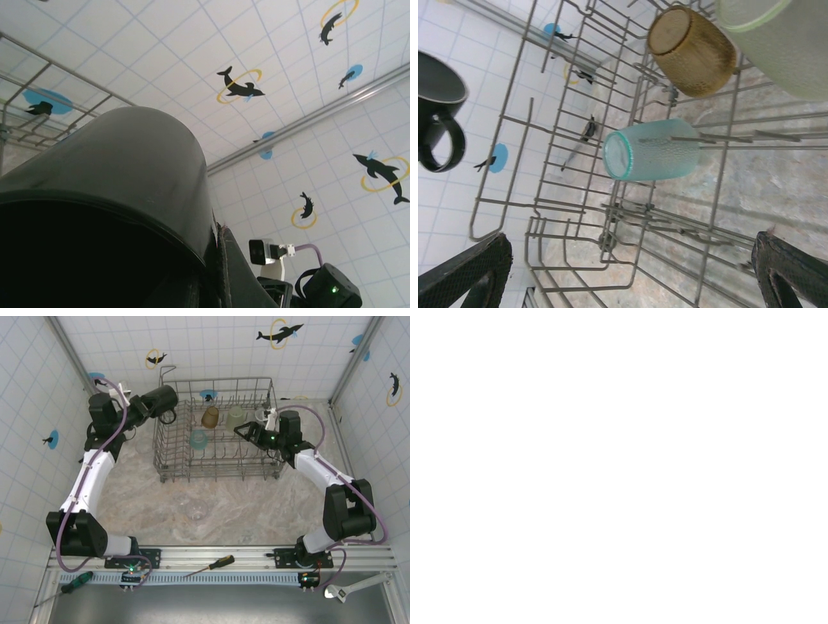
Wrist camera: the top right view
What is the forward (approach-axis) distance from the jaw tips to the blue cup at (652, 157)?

Around 170 mm forward.

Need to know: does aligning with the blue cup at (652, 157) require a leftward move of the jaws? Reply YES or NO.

NO.

